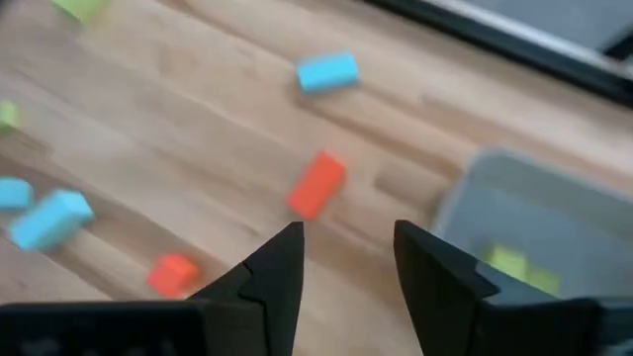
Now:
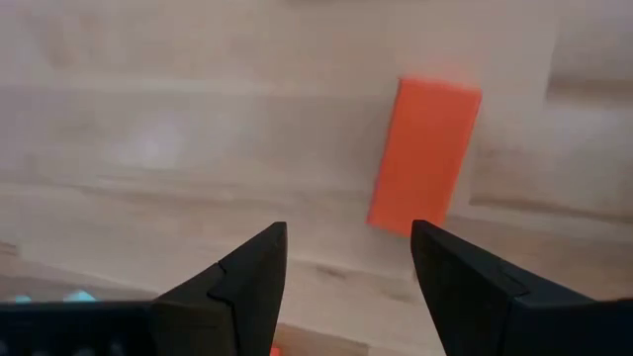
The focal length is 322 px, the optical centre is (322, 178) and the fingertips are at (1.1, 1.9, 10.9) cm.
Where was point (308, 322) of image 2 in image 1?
[221, 255]
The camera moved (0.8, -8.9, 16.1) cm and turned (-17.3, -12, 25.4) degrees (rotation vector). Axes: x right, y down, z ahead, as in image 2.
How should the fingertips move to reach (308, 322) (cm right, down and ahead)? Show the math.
Match in image 1: (221, 255)
Lens distortion: small
With the camera's turn undone = (221, 255) rotated by (17.3, 12, -25.4) degrees = (311, 177)
Shift in y = 177 - 322 = -145 px
Pixels from centre = 177 - 178 = -1 px
Depth = (focal length * move down - pixels from centre * move ahead) / shift = (322 * (-8.9) - (-1) * 16.1) / (-145) = (-2865.8 - (-16.1)) / (-145) = -2849.7 / (-145) = 19.7 cm
Right of the camera = (x - centre x) * depth / focal length = (308 - 322) * 19.7 / 322 = -0.9 cm
Down from the camera = (y - centre y) * depth / focal length = (322 - 178) * 19.7 / 322 = 8.8 cm
From the fingertips = (right, down, depth) - fingertips = (-0.9, 8.8, 19.7) - (1.1, 1.9, 10.9) = (-2.0, 6.9, 8.8) cm
Between the fingers? no
